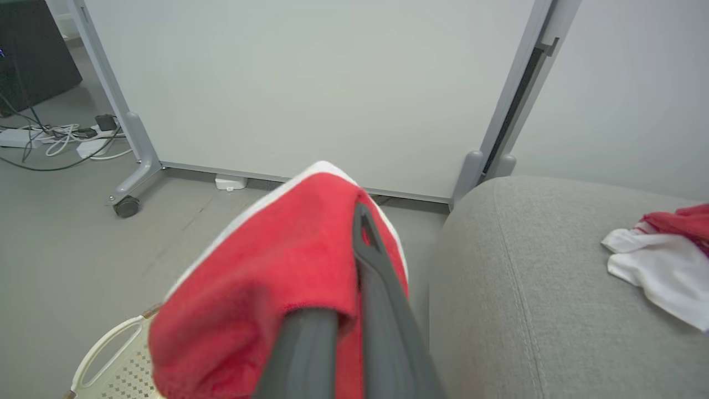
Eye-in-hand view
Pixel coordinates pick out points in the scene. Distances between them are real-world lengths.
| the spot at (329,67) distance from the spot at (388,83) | 13.4 cm. |
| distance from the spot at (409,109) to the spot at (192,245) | 64.7 cm. |
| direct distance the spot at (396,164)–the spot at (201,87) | 53.6 cm. |
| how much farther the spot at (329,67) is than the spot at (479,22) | 9.6 cm. |
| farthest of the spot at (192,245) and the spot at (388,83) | The spot at (192,245). |
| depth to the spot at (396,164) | 72.5 cm. |
